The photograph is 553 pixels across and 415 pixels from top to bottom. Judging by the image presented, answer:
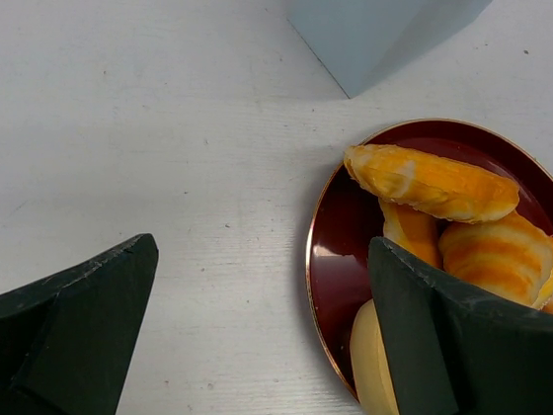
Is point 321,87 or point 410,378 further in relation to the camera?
point 321,87

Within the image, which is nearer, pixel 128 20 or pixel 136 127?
pixel 136 127

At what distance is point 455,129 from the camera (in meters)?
0.40

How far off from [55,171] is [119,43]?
0.449ft

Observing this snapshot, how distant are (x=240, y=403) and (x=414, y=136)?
0.30 metres

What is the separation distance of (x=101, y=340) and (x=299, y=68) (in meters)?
0.35

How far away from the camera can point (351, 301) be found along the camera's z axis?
0.35m

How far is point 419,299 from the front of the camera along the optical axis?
99mm

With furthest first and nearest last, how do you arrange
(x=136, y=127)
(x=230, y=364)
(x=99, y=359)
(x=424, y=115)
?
(x=424, y=115), (x=136, y=127), (x=230, y=364), (x=99, y=359)

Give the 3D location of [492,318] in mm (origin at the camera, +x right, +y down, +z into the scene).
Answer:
(40, 20, 71)

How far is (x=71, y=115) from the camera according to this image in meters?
0.34

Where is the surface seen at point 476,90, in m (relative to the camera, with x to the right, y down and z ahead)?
(0.229, -0.134, 0.440)

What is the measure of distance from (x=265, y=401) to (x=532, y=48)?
0.51 metres

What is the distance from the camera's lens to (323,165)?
379mm

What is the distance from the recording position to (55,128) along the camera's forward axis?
0.34m

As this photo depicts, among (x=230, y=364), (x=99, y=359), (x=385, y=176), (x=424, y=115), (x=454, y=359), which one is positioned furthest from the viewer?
(x=424, y=115)

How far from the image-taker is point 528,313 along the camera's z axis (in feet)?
0.25

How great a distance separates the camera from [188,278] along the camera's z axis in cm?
32.9

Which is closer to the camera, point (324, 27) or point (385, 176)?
point (385, 176)

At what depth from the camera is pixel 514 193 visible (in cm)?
27.2

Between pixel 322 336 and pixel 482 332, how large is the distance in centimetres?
26.3

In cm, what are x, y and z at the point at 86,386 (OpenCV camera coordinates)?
(-4.7, 4.4, 9.6)
